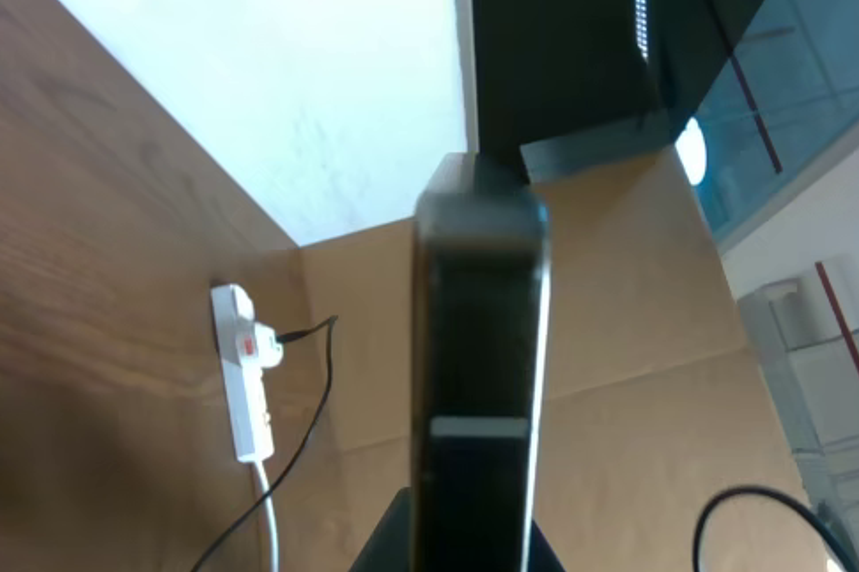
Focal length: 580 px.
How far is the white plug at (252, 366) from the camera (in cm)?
68.2
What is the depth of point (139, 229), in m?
0.543
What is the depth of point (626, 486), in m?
1.002
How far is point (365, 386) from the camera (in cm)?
110.2
